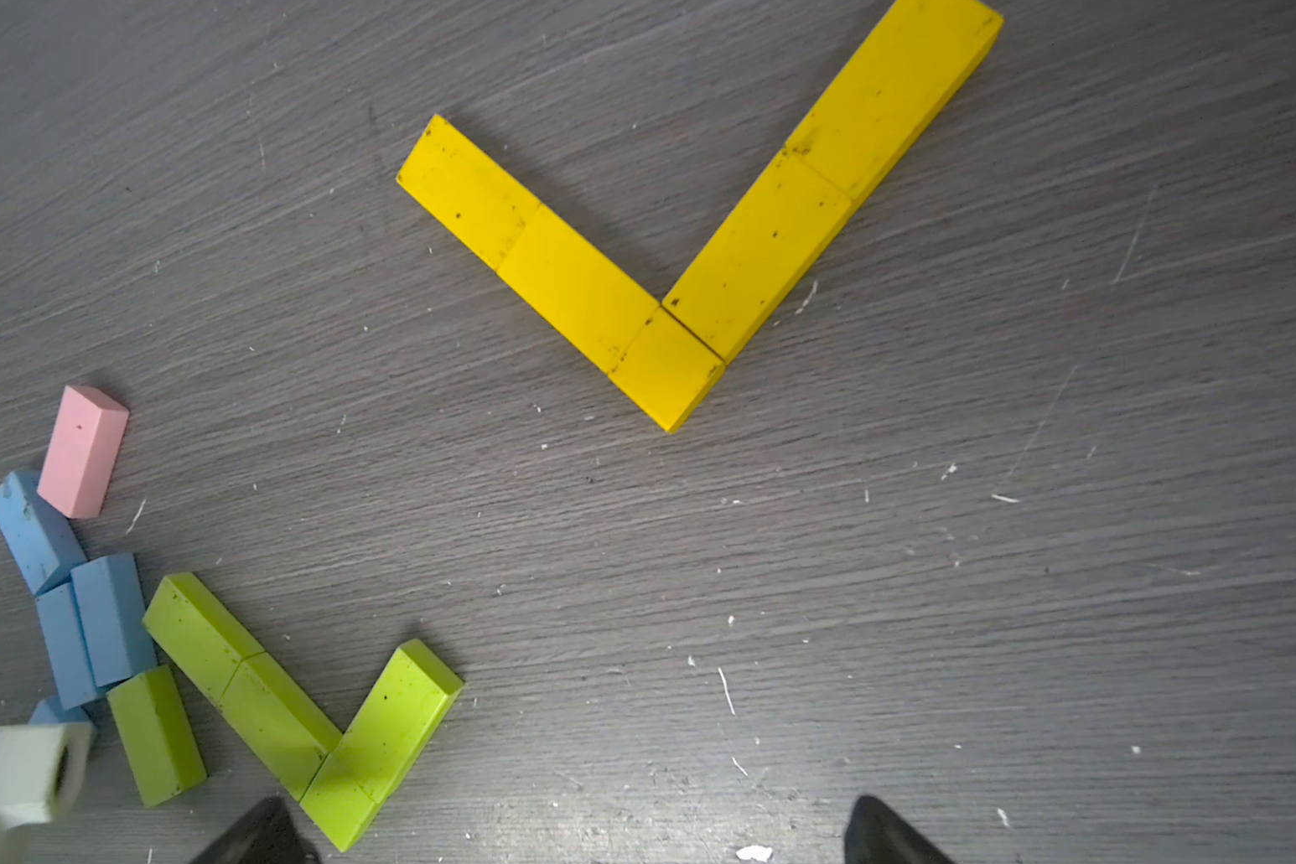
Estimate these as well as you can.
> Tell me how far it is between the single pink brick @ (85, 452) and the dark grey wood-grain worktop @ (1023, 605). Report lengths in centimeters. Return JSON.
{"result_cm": 42.8}
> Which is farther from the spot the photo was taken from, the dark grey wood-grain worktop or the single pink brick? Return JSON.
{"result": "single pink brick"}
